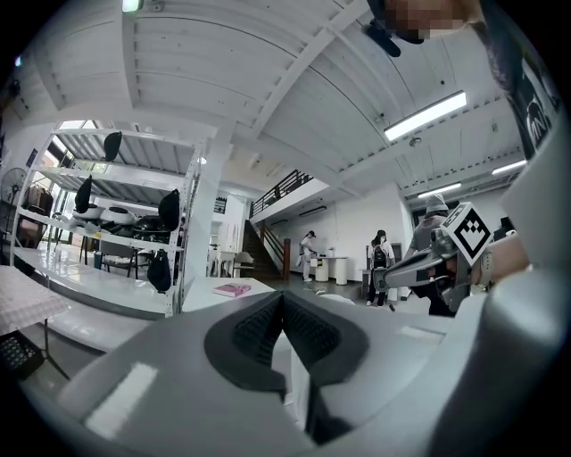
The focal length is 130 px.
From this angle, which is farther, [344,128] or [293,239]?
[293,239]

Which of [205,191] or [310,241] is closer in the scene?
[205,191]

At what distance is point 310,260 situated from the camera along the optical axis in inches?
160.57

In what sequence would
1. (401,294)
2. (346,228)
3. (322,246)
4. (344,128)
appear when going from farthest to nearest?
(322,246) → (346,228) → (401,294) → (344,128)

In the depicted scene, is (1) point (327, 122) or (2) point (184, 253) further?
(1) point (327, 122)

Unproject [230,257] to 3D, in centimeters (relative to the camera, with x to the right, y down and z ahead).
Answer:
(-131.3, 78.2, 317.1)

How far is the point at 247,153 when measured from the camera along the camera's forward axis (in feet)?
19.709

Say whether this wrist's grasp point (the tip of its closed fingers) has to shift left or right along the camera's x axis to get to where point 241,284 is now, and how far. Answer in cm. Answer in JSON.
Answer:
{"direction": "left", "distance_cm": 34.5}

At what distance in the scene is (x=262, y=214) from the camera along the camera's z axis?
6.023 m

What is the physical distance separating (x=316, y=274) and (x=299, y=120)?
4.008 metres

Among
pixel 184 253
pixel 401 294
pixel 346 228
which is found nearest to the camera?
pixel 184 253

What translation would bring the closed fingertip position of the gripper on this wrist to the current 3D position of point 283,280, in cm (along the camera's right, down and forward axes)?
(-1.4, 160.0, 378.3)

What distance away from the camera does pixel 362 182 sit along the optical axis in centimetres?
315.0

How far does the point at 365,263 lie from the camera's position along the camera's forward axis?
321.6 centimetres

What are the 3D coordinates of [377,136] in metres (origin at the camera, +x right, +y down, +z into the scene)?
(1.575, -1.506, 1.723)

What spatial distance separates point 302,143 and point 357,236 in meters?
2.884

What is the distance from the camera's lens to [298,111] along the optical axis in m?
1.536

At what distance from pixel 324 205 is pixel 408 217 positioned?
8.806ft

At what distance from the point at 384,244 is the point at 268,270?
3.469 metres

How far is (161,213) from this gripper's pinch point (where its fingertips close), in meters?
0.996

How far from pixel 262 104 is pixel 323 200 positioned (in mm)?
3474

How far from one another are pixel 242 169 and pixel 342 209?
5.551m

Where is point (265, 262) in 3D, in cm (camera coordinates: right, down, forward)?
(-64.8, 132.2, 470.6)

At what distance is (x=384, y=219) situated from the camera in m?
2.976

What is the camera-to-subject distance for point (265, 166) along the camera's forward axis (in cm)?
678.4

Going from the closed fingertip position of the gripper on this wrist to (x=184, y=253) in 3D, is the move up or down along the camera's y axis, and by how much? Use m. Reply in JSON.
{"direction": "down", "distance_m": 0.237}

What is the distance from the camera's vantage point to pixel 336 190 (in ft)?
11.996
